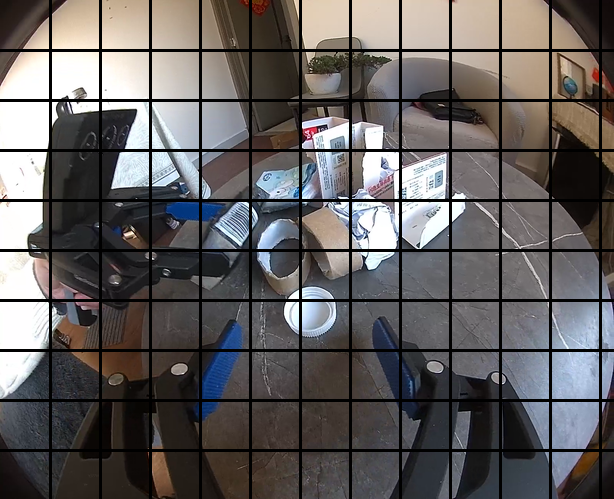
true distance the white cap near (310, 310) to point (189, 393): 3.6 in.
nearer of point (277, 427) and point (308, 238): Point (277, 427).
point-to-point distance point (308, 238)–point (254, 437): 5.1 in.
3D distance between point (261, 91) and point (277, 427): 105.5 in.
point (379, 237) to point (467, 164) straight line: 8.5 in.
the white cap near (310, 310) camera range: 5.6 in.
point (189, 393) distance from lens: 2.5 in.
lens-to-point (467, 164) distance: 9.4 in.
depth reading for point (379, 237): 5.8 in.
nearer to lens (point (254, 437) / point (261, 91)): Point (254, 437).
